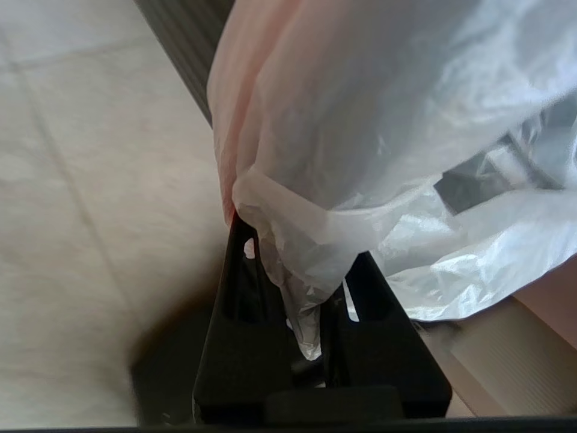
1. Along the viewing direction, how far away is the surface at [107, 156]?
39.4 centimeters.
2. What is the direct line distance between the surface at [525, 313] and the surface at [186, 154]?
120.6 centimeters.
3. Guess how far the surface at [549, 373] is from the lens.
109.4 centimeters.
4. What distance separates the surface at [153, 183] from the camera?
44.4 centimeters.
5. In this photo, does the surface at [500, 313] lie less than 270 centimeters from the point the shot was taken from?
Yes.
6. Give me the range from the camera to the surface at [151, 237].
49.4 centimeters.
